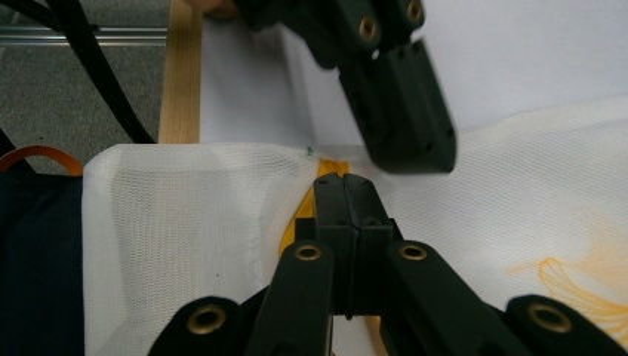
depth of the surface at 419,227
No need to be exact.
Approximately 12cm

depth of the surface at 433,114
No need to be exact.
Approximately 9cm

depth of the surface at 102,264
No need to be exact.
Approximately 10cm

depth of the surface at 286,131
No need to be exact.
Approximately 14cm

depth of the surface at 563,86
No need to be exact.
Approximately 17cm

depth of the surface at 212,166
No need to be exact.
Approximately 13cm

